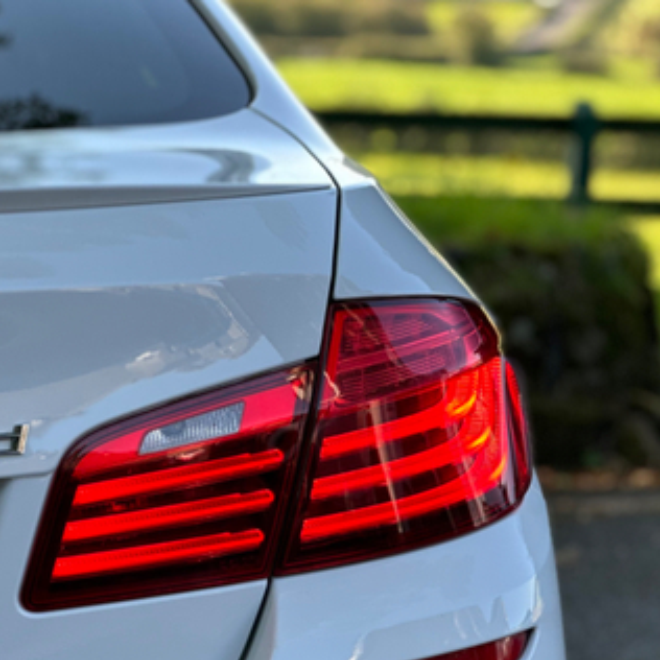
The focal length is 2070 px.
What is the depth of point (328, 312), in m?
1.48
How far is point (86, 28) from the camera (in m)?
1.78
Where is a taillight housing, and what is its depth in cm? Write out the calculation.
Pixel: (295, 466)
Opposite edges: (32, 558), (512, 387)
Size in pixels = sqrt((512 - 32)^2 + (558 - 387)^2) = 510 px
Real size: about 36.4 cm
Depth = focal length * real size / size in pixels = 2070 * 36.4 / 510 = 147.7 cm
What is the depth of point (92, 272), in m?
1.45
